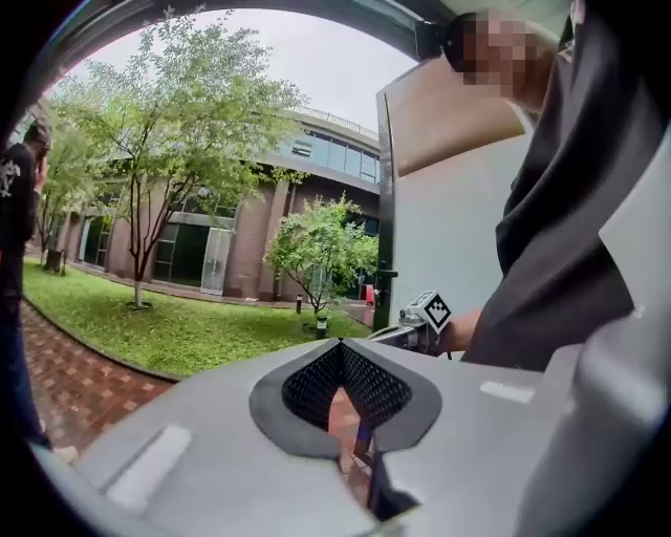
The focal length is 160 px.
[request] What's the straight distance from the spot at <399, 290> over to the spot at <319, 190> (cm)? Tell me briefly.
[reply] Roughly 735.9 centimetres.
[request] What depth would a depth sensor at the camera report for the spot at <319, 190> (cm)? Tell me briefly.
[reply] 691.1 centimetres from the camera.
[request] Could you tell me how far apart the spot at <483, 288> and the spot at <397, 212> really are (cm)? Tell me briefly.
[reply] Approximately 45.1 centimetres.
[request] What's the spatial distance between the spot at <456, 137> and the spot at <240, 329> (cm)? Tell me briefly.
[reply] Looks like 346.2 centimetres.
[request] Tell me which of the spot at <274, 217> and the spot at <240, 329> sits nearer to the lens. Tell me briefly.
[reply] Going with the spot at <240, 329>.
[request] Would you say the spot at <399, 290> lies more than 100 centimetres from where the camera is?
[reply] no
